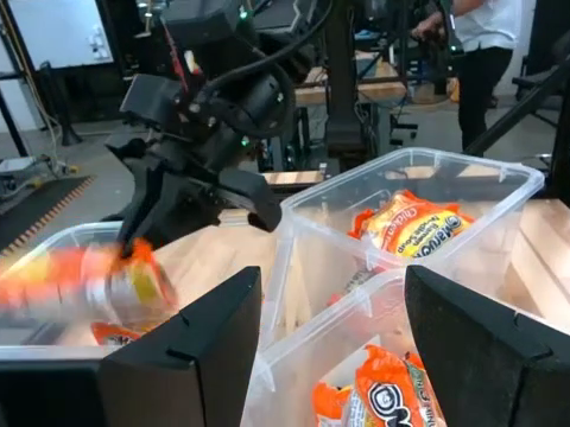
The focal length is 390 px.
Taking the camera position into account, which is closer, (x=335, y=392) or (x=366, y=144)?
(x=335, y=392)

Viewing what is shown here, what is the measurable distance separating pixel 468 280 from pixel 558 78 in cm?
43.7

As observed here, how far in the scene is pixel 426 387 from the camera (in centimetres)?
16.0

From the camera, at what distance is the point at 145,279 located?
33.1 cm

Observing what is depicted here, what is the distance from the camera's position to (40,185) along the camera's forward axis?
3751mm

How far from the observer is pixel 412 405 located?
0.152 m

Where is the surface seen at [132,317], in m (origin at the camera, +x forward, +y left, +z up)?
(0.344, 0.136, -0.093)

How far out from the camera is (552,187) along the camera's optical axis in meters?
0.658

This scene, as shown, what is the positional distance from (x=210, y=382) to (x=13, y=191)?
4.287 meters

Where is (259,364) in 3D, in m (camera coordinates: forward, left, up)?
(0.232, 0.015, -0.092)

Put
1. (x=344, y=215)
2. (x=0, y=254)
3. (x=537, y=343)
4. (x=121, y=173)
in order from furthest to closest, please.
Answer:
(x=121, y=173) > (x=0, y=254) > (x=344, y=215) > (x=537, y=343)

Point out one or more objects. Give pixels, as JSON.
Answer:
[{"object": "blurred packet", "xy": [74, 275]}]

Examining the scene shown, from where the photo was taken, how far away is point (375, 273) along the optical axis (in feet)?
1.098

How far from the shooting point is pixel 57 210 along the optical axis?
3085 millimetres

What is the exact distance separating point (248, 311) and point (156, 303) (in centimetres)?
27.3

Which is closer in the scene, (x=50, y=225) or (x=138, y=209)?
(x=138, y=209)

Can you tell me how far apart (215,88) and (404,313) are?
9.52 inches

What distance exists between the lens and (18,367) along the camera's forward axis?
3.6 cm
